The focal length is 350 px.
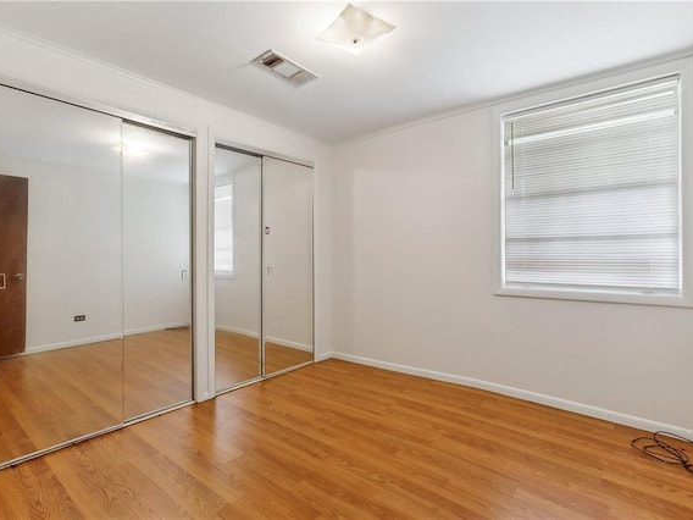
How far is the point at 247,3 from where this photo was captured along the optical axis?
1992mm

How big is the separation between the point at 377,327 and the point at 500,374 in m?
1.41

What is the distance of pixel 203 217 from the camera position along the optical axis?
318cm

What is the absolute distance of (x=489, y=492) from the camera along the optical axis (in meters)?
1.96

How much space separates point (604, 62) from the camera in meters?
2.63

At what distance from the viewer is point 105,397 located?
8.75 feet

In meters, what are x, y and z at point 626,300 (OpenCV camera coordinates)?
(2.14, 0.31, 2.71)

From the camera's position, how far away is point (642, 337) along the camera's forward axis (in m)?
2.67

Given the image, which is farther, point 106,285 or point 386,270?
point 386,270

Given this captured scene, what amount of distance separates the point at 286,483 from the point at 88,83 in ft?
9.85

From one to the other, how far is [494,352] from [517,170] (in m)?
1.72

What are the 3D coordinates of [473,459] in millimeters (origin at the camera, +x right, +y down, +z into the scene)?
(819, 1282, 2268)

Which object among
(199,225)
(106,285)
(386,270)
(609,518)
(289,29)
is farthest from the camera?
(386,270)

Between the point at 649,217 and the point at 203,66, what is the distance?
3.56 metres

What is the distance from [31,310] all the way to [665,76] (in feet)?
15.6

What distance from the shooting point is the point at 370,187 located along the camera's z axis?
424 centimetres

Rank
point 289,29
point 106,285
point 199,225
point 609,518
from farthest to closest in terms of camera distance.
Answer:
1. point 199,225
2. point 106,285
3. point 289,29
4. point 609,518

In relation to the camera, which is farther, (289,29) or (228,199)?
(228,199)

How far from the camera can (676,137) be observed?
101 inches

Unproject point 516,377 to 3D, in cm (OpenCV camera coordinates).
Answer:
(156, 108, 323)

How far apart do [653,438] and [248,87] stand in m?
4.10

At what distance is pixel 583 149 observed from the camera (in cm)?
294

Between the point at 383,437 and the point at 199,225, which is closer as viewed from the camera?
the point at 383,437
